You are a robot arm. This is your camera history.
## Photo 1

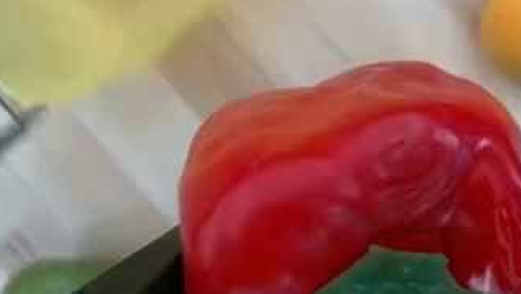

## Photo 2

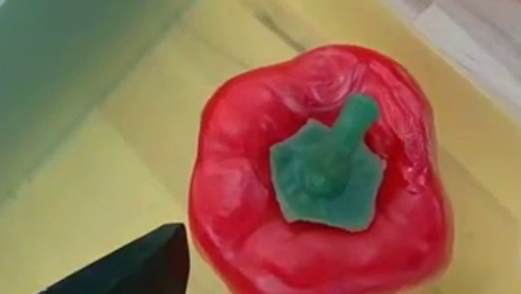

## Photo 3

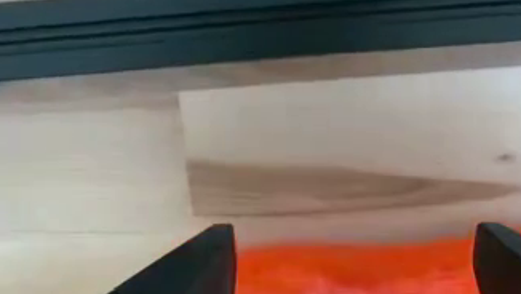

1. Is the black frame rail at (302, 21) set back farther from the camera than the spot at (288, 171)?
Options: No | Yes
No
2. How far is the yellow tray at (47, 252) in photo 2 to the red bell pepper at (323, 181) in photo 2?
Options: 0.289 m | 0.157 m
0.157 m
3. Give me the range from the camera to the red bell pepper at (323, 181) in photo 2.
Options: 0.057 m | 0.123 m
0.123 m
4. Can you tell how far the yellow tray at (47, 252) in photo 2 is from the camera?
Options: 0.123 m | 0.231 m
0.231 m
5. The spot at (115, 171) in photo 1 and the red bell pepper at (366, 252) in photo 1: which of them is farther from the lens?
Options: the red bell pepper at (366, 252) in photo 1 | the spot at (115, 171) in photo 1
the spot at (115, 171) in photo 1
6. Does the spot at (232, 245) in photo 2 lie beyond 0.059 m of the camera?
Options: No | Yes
Yes
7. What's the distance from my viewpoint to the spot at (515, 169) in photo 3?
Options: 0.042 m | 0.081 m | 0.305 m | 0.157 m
0.157 m
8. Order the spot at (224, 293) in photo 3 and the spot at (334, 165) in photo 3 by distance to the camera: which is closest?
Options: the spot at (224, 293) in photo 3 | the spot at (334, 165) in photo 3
the spot at (224, 293) in photo 3
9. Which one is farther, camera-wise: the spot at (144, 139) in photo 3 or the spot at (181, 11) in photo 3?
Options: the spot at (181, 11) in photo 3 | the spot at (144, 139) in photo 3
the spot at (144, 139) in photo 3
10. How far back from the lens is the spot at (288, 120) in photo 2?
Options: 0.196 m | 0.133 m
0.133 m
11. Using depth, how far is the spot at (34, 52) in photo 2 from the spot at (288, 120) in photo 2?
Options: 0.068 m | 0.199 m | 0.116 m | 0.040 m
0.116 m
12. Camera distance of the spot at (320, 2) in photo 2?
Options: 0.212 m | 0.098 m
0.212 m
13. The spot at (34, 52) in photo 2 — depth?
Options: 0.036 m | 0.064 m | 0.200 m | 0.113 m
0.200 m
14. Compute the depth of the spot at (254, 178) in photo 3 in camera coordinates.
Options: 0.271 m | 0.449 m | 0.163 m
0.163 m
